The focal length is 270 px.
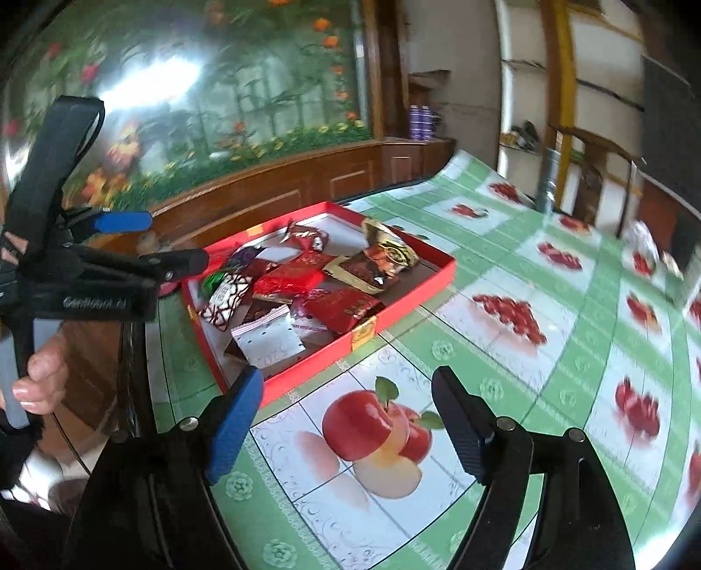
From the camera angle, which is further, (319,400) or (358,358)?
(358,358)

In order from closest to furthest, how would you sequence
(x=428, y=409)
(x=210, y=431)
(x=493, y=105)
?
(x=210, y=431) < (x=428, y=409) < (x=493, y=105)

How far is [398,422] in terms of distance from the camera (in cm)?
18.1

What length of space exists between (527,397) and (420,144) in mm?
1492

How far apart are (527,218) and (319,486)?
56.5 cm

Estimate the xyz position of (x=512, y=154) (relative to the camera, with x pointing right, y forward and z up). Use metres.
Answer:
(0.911, 1.130, 0.786)

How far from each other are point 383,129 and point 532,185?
0.889 metres

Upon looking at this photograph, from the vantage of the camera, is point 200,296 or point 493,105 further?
point 493,105

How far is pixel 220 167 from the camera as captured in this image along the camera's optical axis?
2.959 feet

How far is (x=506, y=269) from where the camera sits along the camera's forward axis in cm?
31.4

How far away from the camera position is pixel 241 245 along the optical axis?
37.4cm

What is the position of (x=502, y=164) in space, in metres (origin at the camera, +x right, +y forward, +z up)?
(0.858, 1.187, 0.733)

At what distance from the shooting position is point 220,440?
2.72 inches

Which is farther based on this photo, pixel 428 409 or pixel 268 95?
pixel 268 95

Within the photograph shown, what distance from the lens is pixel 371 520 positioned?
0.416 ft

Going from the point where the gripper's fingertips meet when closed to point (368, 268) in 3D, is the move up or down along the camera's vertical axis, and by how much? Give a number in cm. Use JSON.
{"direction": "up", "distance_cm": 6.4}

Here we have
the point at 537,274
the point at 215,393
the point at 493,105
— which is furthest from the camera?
the point at 493,105

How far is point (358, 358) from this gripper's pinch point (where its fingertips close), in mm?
101

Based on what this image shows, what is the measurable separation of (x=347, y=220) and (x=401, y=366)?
0.267 m

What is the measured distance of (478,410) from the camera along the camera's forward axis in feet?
0.256

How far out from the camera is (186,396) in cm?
20.2

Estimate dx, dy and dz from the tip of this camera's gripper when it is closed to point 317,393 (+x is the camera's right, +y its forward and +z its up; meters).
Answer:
(-0.025, 0.076, -0.040)

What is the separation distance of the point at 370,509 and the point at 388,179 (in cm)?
155.2

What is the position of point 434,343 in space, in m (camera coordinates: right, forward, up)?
(0.079, 0.234, -0.042)

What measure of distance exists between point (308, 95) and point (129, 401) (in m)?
1.340

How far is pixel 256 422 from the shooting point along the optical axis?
7.31 inches

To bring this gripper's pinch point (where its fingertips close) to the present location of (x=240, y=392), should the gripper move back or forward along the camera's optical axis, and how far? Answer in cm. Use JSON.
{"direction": "back", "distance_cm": 3.8}
